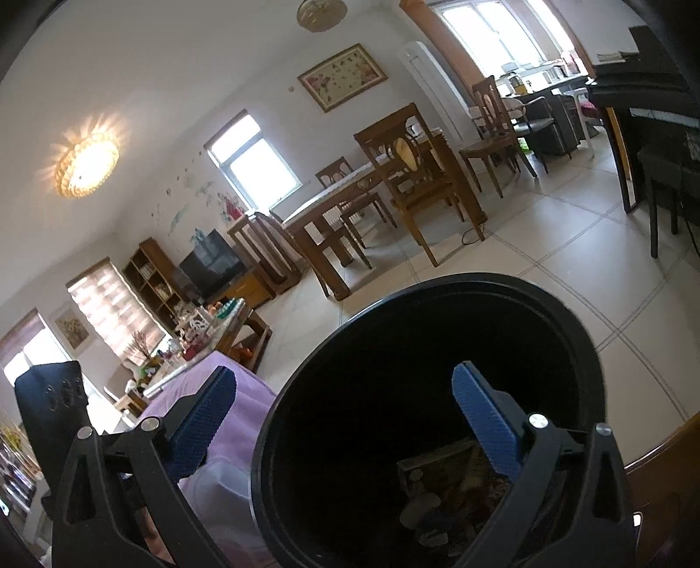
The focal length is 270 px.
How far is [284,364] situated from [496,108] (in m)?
2.699

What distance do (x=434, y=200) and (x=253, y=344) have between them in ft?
6.174

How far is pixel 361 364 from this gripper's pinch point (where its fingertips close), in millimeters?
149

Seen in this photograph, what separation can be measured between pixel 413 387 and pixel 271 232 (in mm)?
3323

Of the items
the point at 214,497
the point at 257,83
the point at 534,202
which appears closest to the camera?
the point at 214,497

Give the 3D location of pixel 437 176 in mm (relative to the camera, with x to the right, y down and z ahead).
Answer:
(603, -747, 1554)

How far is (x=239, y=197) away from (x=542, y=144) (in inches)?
138.33

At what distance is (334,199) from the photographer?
1.806m

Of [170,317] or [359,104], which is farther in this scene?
[170,317]

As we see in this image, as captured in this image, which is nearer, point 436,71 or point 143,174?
point 436,71

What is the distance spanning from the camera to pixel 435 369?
267mm

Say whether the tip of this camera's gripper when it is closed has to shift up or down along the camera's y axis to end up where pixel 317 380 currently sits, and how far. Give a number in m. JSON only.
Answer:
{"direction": "down", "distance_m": 0.053}

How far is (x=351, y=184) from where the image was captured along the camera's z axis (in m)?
1.727

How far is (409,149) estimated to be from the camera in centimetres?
135.7

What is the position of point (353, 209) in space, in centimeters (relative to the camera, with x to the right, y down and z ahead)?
(9.5, -84.9, 269.0)

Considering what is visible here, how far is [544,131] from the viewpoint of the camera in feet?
5.111

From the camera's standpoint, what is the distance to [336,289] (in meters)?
2.131

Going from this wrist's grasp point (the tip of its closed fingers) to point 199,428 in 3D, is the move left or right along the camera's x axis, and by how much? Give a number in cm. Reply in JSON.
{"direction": "left", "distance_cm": 4.7}

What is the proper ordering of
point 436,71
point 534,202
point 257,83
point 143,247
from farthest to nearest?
point 143,247 > point 257,83 > point 436,71 > point 534,202

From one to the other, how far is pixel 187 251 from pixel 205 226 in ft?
1.762

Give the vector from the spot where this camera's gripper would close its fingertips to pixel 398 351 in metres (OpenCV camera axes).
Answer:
(0.055, 0.024, 0.141)

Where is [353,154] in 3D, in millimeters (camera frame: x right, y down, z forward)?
(111, -1643, 2939)

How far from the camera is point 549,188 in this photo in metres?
1.478

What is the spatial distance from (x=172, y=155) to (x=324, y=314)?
324.8cm

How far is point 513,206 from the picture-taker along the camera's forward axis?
5.298 ft

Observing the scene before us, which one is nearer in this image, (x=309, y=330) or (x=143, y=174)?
(x=309, y=330)

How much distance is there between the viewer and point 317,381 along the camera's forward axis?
0.861 feet
